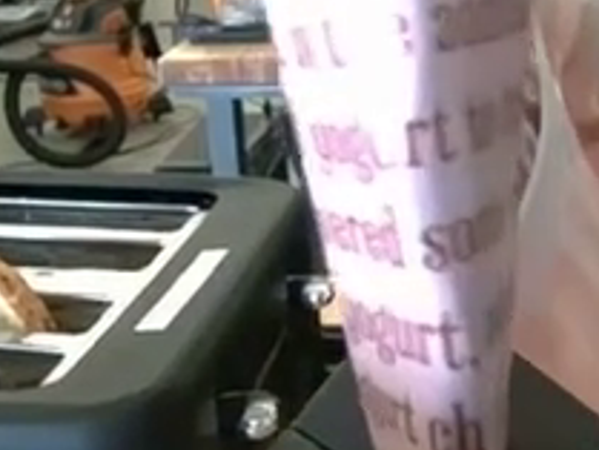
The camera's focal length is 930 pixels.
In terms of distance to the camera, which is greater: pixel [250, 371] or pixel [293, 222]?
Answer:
Pixel [293, 222].
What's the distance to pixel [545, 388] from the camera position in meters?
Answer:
About 0.084 m.
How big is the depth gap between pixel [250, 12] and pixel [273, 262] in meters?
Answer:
About 1.353 m.
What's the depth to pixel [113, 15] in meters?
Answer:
About 3.958 m.
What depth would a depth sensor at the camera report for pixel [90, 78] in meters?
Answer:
About 3.696 m.
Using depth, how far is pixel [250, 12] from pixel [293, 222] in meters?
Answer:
About 1.382 m.
